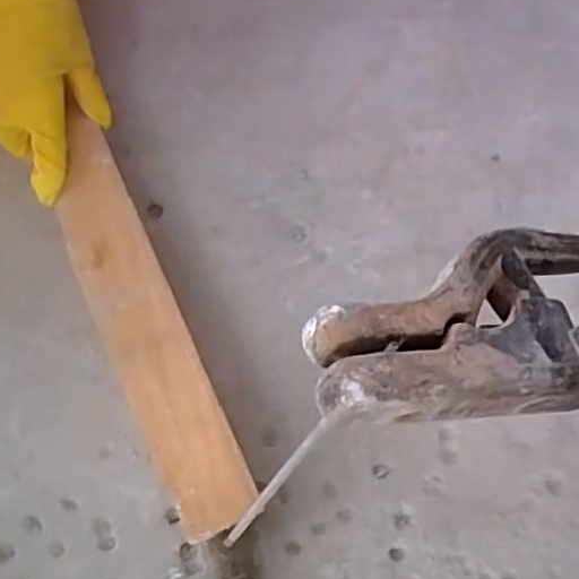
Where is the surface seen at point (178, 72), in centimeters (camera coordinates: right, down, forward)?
(-10.0, -19.4, 62.9)

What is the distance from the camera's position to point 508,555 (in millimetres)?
549

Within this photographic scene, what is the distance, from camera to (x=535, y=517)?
0.558 m

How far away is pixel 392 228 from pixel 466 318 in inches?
13.15

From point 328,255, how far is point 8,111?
274 millimetres

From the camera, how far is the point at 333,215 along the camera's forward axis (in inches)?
24.02

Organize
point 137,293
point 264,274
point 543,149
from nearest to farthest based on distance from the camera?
1. point 137,293
2. point 264,274
3. point 543,149

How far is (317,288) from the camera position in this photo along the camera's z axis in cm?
58.3

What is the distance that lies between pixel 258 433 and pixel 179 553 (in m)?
0.111

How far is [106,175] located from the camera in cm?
55.7

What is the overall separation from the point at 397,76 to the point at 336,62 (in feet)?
0.193

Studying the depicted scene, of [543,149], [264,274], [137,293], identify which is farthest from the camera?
[543,149]

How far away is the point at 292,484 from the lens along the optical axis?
55.2cm

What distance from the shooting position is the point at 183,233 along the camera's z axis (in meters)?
0.590

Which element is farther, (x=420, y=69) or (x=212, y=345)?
(x=420, y=69)

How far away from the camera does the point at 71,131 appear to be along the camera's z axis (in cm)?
55.7

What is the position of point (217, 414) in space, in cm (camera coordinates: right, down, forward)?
(-5.5, 9.5, 52.3)

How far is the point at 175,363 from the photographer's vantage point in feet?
1.720

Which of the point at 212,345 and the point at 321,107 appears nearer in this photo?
the point at 212,345

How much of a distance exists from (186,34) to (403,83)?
20.6 cm

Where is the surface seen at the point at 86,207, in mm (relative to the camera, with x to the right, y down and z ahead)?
(-159, -64, 547)

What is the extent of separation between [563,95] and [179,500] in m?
0.508

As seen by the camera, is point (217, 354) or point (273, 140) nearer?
point (217, 354)
